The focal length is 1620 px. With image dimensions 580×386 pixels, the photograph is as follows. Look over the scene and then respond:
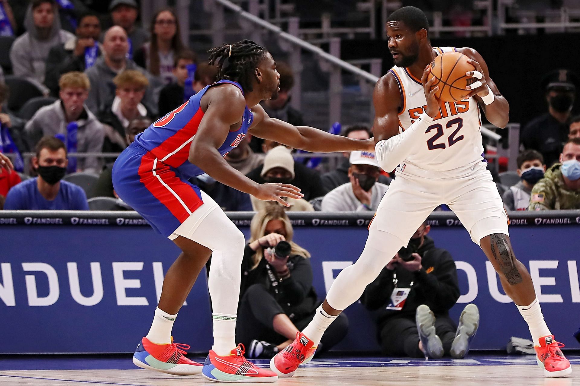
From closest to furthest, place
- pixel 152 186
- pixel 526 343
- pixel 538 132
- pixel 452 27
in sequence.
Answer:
pixel 152 186, pixel 526 343, pixel 538 132, pixel 452 27

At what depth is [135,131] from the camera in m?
15.9

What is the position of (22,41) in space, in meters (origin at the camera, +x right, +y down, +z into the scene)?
(-3.52, -1.99, 21.22)

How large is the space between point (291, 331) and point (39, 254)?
2.09m

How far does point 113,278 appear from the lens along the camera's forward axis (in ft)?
40.9

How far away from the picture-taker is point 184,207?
8.92 meters

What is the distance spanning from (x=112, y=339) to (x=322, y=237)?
188cm

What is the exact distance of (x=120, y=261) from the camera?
1252 cm

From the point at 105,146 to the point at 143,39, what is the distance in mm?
5006

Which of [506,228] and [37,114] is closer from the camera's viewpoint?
[506,228]

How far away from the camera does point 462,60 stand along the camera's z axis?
891 centimetres

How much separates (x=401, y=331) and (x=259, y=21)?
10263 mm

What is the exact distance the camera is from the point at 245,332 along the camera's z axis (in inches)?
490

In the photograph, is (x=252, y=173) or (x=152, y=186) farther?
(x=252, y=173)

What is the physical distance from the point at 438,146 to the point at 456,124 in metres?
0.17

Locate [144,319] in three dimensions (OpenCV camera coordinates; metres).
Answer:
(-1.12, 0.97, 12.39)

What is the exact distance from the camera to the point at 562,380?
8.80 metres

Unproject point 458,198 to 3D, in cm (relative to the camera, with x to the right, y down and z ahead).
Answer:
(100, 3, 963)

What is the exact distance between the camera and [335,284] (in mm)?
9953

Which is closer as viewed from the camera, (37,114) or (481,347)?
(481,347)

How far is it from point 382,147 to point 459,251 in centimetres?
377

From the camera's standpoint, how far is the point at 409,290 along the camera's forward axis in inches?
494

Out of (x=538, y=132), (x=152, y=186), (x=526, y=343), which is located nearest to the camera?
(x=152, y=186)
